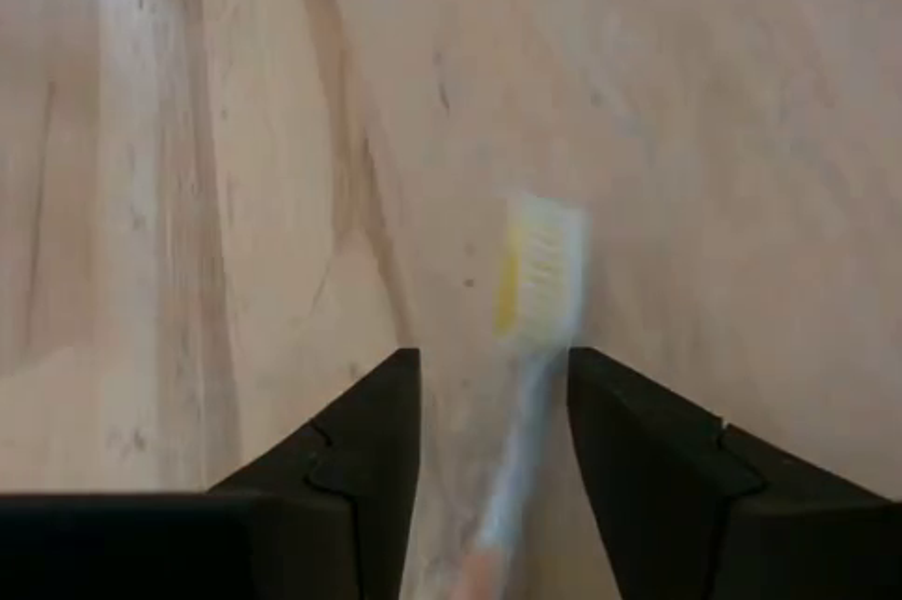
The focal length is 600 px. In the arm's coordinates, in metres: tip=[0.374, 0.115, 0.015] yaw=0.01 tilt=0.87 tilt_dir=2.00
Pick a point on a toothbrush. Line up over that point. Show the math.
Toothbrush: pixel (535, 328)
Spot straight below the gripper: (522, 389)
Offset right in the image ≈ 0.004 m
Offset up in the image ≈ 0.012 m
Image right, in the arm's axes = (cos(yaw), sin(yaw)) = (cos(0.01), sin(0.01)) = (1.000, 0.010)
Image up, in the arm's axes = (-sin(yaw), cos(yaw)) = (-0.010, 1.000)
Move = offset right · image right + offset up · image up = 0.004 · (1.000, 0.010) + 0.012 · (-0.010, 1.000) = (0.004, 0.012) m
Goal = tip + move = (0.374, 0.115) + (0.004, 0.012) = (0.378, 0.127) m
Distance to move = √(0.004² + 0.012²) = 0.013 m
Already lined up (within 0.02 m)? 0.013 < 0.02, so yes
